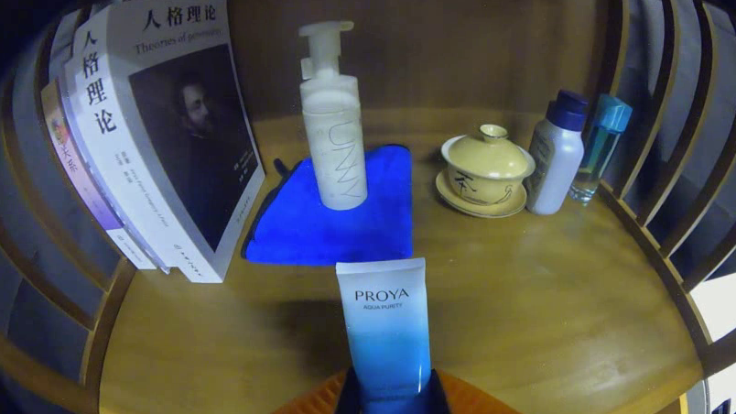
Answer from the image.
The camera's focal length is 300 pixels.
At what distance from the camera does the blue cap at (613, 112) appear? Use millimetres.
196 mm
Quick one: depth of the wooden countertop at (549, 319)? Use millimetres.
170 mm
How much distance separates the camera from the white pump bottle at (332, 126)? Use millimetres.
202 mm
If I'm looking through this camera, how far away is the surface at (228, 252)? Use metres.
0.235 m
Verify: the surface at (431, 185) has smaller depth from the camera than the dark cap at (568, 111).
no
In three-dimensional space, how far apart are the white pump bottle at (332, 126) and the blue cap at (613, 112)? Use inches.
9.9 in
